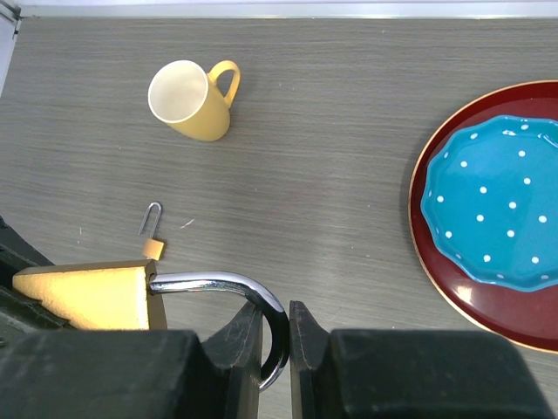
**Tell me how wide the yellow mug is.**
10.4 cm

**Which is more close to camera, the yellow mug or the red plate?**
the red plate

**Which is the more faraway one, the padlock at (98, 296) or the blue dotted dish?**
the blue dotted dish

